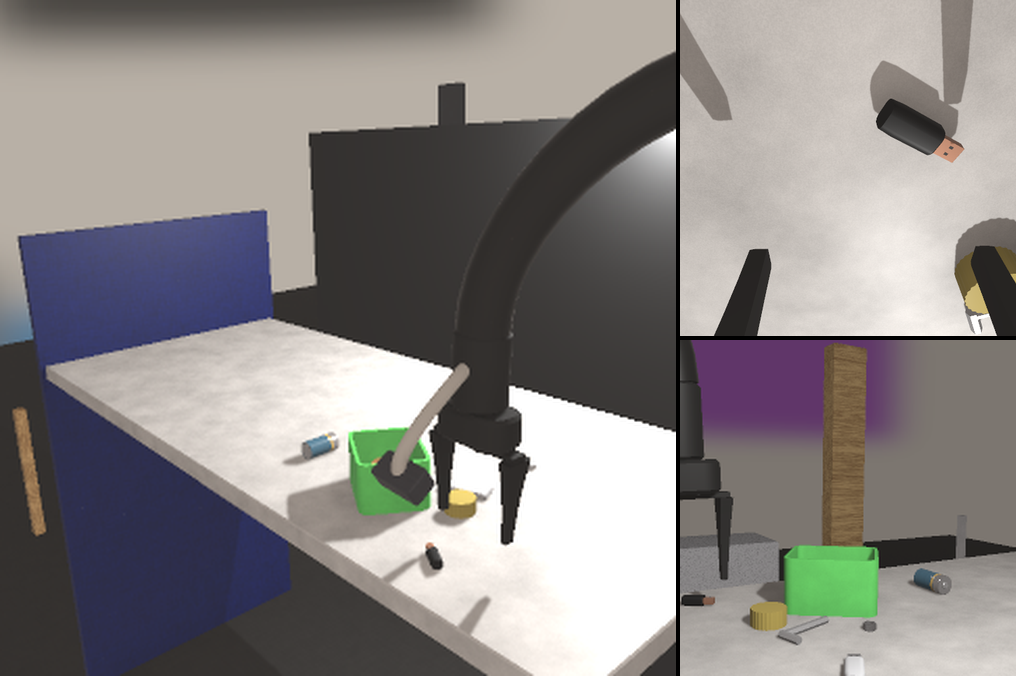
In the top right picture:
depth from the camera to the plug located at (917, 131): 12.8 cm
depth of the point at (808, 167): 15.0 cm
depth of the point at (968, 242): 18.5 cm
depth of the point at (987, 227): 17.8 cm
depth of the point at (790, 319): 22.1 cm
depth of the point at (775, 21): 11.4 cm
